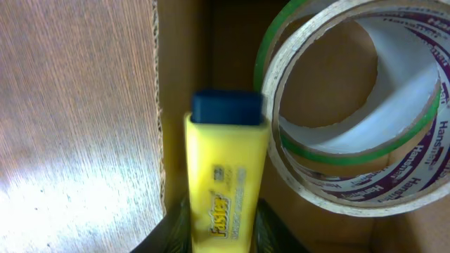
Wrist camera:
**The distance from the gripper fingertips to the yellow highlighter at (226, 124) is what? Measure in centimeters. Digits only.**
4.5

